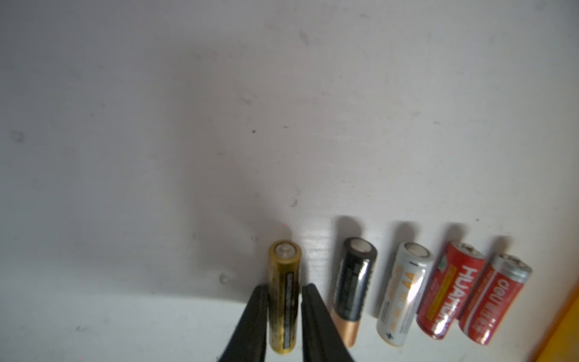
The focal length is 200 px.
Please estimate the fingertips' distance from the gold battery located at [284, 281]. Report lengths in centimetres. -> 2.0 cm
